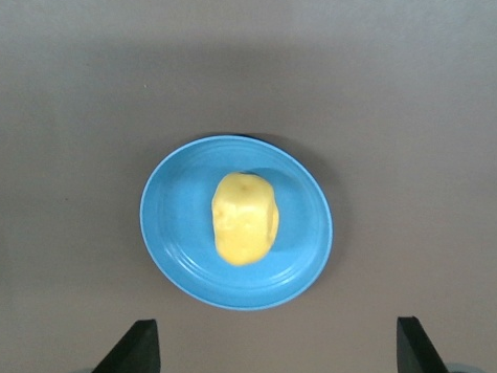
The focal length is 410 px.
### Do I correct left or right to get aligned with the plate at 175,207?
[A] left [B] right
A

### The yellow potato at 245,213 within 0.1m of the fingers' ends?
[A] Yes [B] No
B

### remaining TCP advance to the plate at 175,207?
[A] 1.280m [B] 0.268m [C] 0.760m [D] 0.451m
B

